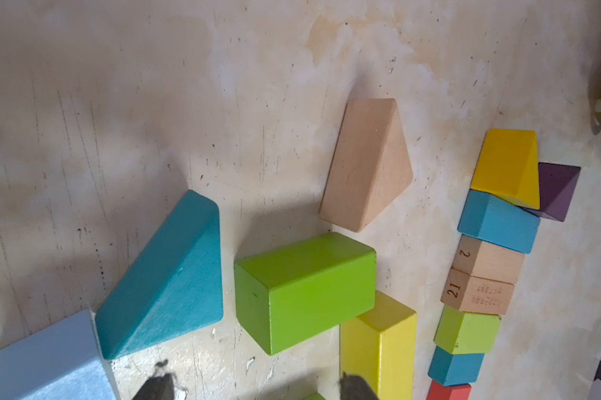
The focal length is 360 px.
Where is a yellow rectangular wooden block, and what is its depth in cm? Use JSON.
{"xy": [379, 335], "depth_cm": 18.3}
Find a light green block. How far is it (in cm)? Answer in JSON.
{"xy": [304, 286], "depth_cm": 14.7}
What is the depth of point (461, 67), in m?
0.222
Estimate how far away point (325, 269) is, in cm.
15.3
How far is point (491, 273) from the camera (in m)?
0.263
